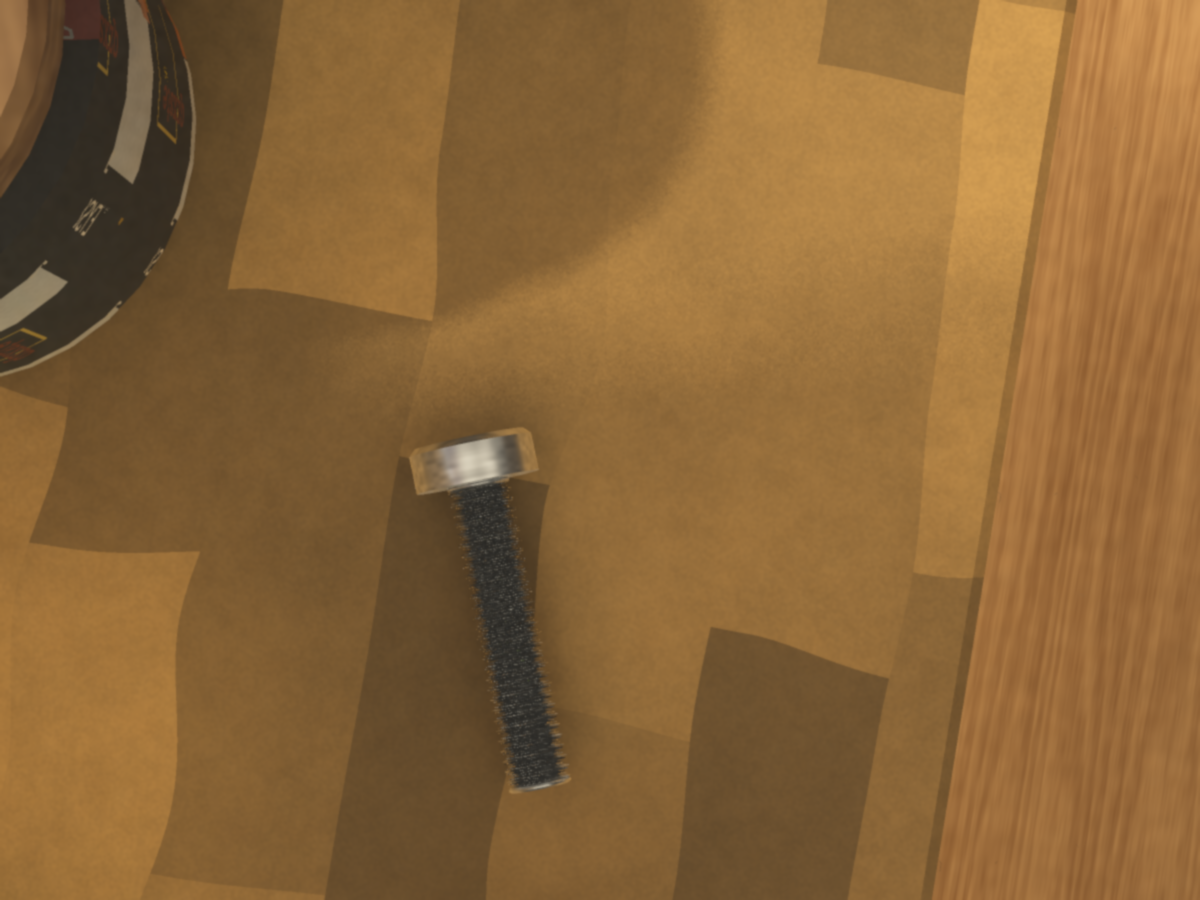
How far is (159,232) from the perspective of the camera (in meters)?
0.458

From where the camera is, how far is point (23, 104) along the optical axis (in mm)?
360

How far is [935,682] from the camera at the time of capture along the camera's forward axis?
18.59 inches

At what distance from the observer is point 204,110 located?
0.475 metres

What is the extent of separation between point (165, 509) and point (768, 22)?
12.1cm

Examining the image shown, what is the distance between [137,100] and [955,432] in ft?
0.462

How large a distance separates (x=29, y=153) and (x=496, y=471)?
0.351 ft

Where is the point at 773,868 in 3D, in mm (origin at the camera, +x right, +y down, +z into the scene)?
(27, 65, 471)

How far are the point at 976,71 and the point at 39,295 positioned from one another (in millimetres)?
153

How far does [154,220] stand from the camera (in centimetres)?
45.0

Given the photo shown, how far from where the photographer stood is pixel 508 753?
1.510ft

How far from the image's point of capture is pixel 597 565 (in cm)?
47.3

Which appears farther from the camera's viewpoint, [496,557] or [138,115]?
[496,557]

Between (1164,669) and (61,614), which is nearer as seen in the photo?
(61,614)

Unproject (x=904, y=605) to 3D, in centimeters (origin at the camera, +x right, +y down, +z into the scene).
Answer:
(4.7, 2.4, 47.3)

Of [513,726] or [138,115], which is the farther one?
[513,726]

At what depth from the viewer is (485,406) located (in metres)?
0.474
